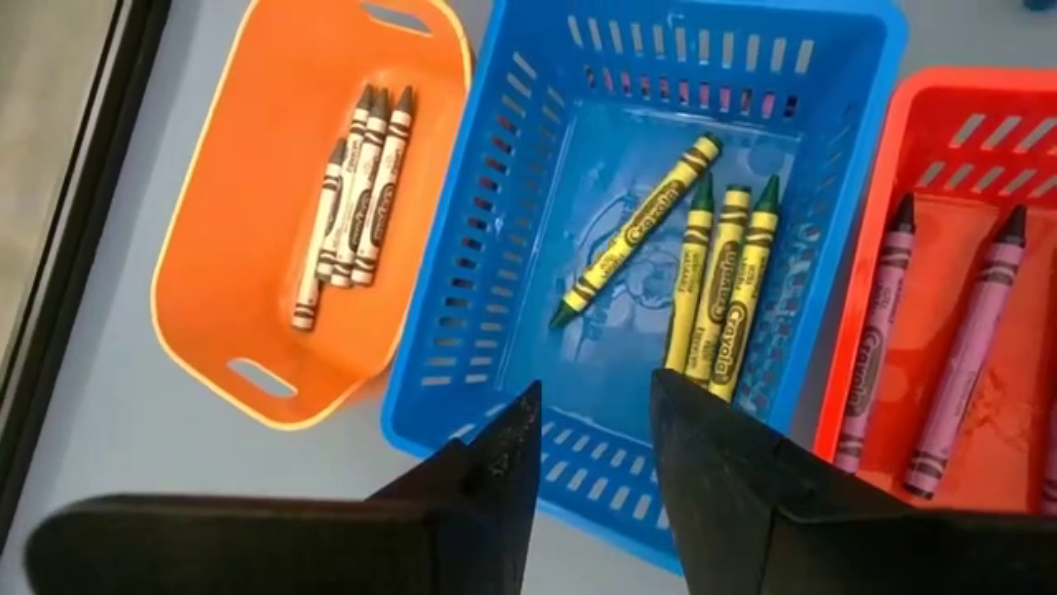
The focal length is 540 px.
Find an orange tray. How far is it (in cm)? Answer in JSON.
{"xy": [317, 48], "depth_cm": 22.2}
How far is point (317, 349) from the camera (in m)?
0.25
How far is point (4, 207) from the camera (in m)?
0.35
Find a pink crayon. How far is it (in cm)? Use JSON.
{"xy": [930, 456], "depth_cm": 15.9}
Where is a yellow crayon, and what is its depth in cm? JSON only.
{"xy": [702, 154], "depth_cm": 18.8}
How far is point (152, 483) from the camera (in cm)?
28.8
